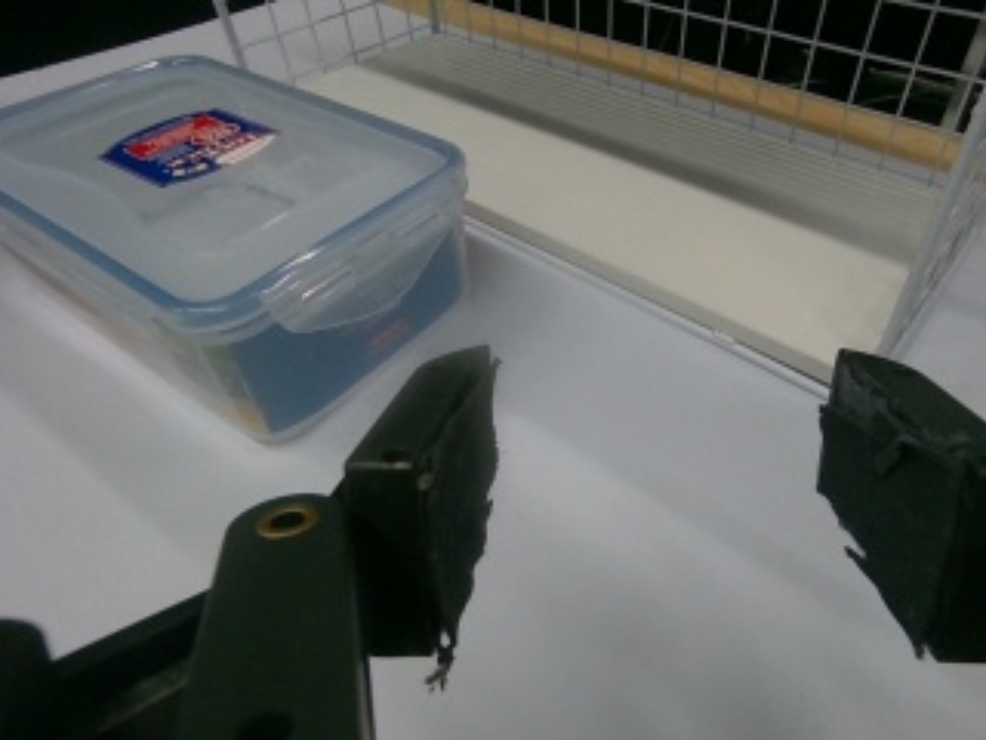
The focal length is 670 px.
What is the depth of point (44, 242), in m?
0.226
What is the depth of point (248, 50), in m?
0.509
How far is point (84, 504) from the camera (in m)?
0.224
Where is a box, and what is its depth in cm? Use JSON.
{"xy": [204, 198], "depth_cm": 23.5}
